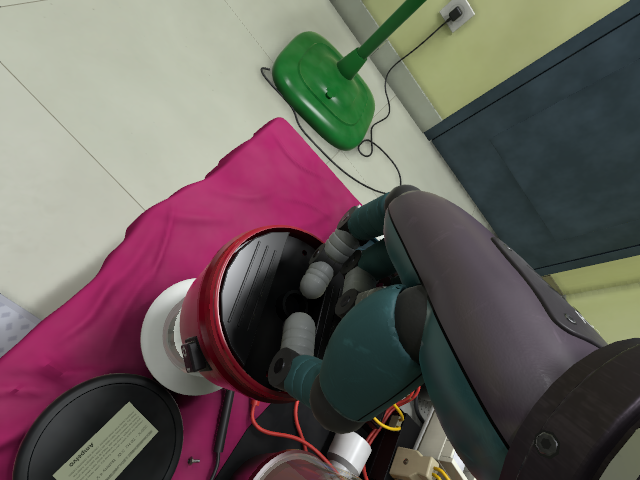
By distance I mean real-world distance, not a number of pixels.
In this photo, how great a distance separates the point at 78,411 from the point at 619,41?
148.3 centimetres

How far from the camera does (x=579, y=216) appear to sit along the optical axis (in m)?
1.38

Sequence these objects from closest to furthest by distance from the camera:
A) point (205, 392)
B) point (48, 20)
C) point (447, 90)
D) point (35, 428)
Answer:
point (35, 428) < point (205, 392) < point (48, 20) < point (447, 90)

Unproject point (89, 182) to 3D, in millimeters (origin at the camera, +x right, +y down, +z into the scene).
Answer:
(-408, -102, 623)

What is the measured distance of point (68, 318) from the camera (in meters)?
0.25

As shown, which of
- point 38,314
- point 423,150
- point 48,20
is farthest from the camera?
point 423,150

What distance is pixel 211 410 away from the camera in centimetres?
29.0

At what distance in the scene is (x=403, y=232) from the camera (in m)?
0.12

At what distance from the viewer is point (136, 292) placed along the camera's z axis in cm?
28.0

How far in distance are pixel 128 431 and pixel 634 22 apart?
147.1 cm

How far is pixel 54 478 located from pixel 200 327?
155mm

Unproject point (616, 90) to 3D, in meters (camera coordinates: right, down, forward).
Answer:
(0.926, -0.467, 1.100)

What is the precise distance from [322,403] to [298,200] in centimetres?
32.0

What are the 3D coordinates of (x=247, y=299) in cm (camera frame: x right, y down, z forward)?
(-3.4, 2.8, 16.4)

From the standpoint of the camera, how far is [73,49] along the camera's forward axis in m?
0.68

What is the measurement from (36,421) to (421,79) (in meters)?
1.47

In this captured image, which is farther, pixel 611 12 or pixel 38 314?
pixel 611 12

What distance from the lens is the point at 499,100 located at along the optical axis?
1.27 meters

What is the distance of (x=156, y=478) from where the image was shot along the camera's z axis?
0.786 ft

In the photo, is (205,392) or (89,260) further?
(89,260)

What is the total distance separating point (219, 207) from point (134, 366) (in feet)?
0.52

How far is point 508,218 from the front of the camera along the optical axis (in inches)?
60.10

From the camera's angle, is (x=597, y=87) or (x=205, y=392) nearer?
(x=205, y=392)
